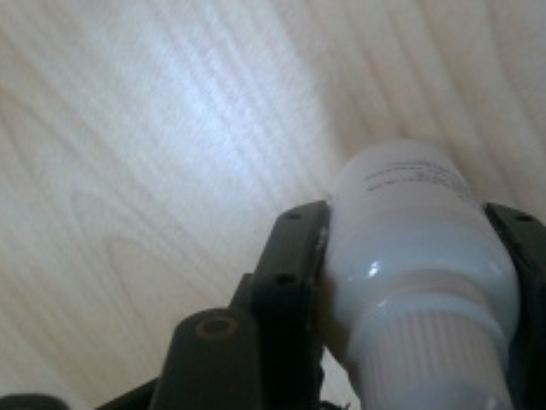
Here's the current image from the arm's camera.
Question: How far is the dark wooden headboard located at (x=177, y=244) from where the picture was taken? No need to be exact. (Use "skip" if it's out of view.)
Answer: skip

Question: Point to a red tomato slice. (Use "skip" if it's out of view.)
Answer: skip

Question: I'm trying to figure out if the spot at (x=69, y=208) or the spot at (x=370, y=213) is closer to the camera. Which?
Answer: The spot at (x=370, y=213)

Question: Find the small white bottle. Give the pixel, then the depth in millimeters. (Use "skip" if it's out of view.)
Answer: (x=420, y=295), 68 millimetres

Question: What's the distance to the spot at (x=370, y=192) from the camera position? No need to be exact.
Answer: 88 millimetres

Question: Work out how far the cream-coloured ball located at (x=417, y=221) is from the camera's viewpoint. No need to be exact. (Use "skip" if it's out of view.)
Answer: skip

